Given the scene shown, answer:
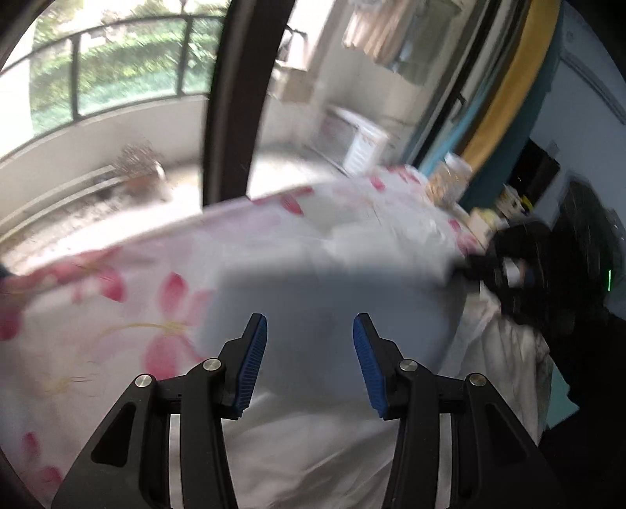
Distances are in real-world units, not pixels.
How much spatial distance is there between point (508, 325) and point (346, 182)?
1.219 feet

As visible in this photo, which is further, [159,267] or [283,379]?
[159,267]

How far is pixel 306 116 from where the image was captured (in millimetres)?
1903

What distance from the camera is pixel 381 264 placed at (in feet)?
0.919

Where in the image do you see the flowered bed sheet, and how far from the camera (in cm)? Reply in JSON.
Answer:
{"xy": [117, 313], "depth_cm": 16.0}

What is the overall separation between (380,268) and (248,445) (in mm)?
227

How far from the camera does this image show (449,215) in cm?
45.8

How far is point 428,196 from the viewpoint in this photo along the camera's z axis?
18.98 inches

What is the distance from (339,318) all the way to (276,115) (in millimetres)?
1962

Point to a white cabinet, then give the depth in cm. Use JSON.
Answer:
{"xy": [360, 141], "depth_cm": 177.6}

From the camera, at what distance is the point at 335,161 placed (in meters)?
2.052

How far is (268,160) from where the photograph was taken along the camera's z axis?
1.824m

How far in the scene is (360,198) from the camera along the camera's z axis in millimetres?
386

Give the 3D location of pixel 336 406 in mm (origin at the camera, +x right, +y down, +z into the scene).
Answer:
(20, 117, 161)

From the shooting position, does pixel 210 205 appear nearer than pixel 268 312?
No

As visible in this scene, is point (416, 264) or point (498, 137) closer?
point (416, 264)

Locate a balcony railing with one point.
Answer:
[117, 58]

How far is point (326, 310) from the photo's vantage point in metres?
0.219

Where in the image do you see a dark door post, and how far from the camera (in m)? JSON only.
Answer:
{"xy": [234, 117], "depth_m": 0.279}

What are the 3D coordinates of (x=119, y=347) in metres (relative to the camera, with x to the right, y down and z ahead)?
(-0.159, 0.077, 0.144)

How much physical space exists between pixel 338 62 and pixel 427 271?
210.4cm
